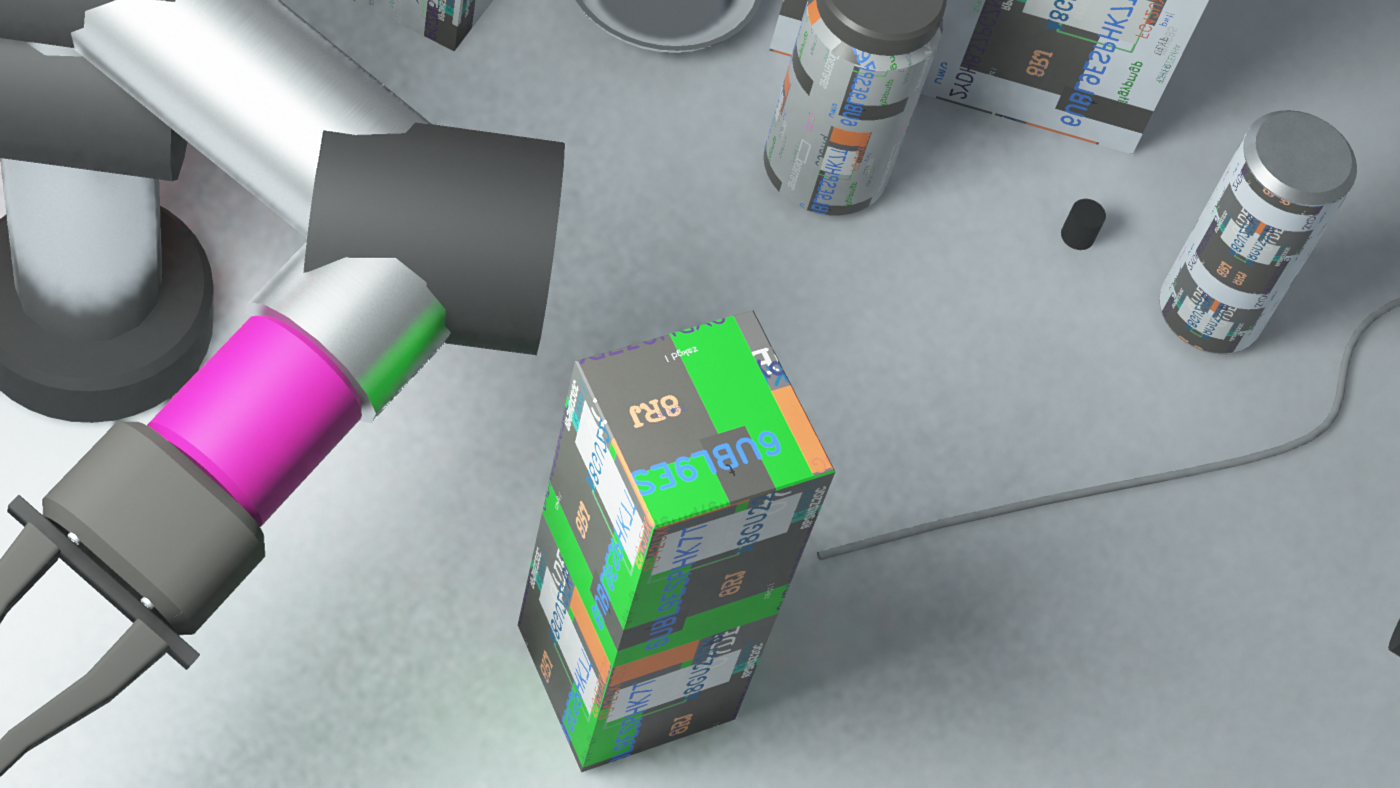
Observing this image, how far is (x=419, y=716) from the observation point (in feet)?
3.653

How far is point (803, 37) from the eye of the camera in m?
1.202

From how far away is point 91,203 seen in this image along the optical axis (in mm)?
1057

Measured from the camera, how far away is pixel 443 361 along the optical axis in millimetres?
1207

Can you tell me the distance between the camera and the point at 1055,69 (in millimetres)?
1295

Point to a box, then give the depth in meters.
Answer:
(668, 535), 0.937 meters

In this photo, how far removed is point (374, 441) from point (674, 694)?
0.652 ft

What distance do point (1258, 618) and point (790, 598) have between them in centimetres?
21.9

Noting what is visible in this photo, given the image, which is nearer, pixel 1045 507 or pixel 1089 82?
pixel 1045 507

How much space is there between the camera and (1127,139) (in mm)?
1326

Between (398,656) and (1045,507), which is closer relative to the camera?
(398,656)

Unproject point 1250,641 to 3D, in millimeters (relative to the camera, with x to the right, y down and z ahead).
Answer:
(252, 113, 1197)

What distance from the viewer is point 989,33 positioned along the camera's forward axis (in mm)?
1284

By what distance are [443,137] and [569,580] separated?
191mm

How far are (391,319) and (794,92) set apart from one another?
33.9cm

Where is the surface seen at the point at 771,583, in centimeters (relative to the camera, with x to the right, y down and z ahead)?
(2.8, 7.4, 101.7)

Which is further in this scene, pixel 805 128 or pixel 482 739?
pixel 805 128

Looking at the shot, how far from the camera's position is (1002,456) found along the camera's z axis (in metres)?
1.228
